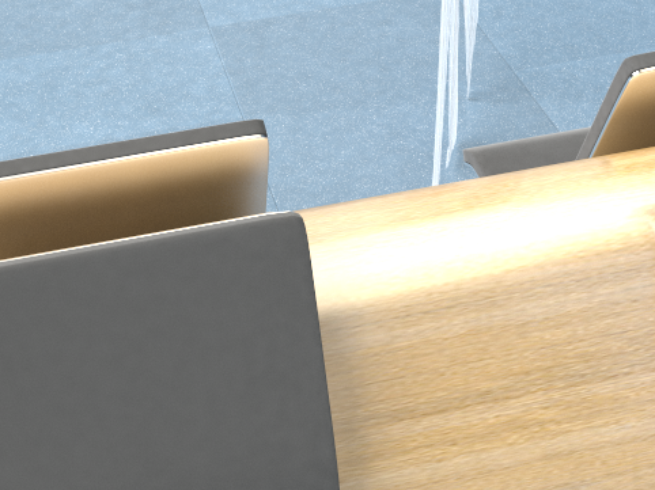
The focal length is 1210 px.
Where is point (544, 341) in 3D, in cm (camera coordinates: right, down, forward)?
(27, 12, 152)

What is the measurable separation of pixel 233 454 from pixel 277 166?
1.60 meters

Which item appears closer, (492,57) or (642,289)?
(642,289)

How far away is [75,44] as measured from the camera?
3.42 metres

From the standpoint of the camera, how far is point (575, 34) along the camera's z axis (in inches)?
133

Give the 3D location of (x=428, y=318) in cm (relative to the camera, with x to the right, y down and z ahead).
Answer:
(12, 9, 147)

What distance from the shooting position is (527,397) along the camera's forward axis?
5.06 feet

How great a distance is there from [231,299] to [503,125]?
5.99 feet

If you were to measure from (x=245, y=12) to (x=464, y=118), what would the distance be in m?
0.83

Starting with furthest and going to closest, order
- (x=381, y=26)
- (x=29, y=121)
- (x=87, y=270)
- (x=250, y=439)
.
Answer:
(x=381, y=26) > (x=29, y=121) > (x=250, y=439) > (x=87, y=270)

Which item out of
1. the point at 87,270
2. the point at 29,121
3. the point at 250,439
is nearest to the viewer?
the point at 87,270

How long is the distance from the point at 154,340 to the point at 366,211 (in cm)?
33

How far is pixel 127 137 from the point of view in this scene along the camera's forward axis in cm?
305

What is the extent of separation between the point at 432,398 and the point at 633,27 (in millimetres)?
2171

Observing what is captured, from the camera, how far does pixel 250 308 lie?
1.35 meters

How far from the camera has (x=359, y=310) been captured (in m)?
1.45

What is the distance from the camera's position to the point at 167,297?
1.32 metres

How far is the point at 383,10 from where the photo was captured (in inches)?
139

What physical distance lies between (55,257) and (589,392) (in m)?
0.70

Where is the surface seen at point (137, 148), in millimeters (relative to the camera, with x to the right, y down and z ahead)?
(-230, -117, 1447)

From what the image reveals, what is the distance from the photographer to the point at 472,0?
2.94 meters

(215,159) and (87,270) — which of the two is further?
(215,159)

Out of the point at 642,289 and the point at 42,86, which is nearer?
the point at 642,289
